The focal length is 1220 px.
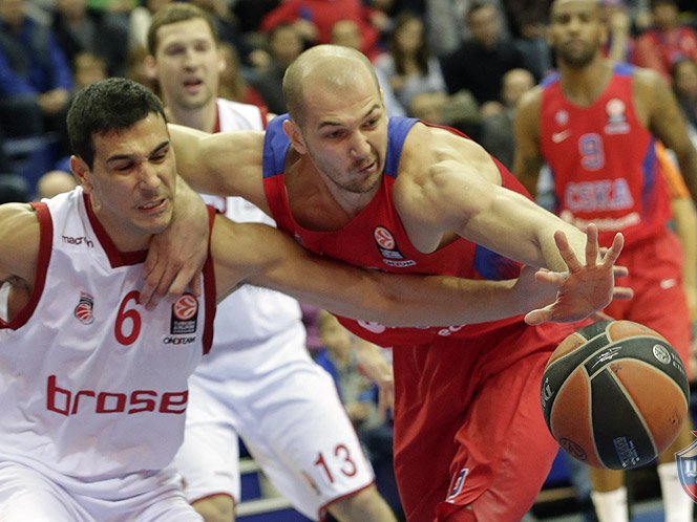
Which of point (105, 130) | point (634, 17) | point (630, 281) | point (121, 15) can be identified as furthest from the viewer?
point (634, 17)

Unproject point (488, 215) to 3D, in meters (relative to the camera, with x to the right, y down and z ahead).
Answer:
(0.43, -0.14, 3.71)

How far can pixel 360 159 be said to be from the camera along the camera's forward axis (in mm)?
3803

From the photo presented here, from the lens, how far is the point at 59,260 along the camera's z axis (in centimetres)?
390

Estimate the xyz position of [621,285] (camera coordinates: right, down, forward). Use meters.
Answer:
(1.36, 0.12, 6.07)

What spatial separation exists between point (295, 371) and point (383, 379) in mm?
448

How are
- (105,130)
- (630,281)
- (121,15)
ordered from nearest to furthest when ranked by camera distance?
(105,130)
(630,281)
(121,15)

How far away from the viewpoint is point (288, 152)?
422 centimetres

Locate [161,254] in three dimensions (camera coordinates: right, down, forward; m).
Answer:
(-0.60, -0.02, 3.94)

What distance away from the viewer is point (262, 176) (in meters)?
4.23

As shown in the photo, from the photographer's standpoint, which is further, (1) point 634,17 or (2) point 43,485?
(1) point 634,17

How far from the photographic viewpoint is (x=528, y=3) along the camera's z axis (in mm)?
12031

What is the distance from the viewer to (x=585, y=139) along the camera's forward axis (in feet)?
20.8

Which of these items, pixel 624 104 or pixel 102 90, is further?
pixel 624 104

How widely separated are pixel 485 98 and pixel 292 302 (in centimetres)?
594

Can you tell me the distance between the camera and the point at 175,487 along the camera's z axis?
4.19m

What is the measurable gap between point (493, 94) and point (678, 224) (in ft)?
14.5

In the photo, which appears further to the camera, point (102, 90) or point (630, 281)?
point (630, 281)

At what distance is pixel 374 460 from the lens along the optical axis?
683cm

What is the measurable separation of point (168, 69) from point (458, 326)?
188 centimetres

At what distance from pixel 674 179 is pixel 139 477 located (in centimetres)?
402

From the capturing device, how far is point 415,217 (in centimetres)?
385

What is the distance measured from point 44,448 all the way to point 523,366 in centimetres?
164
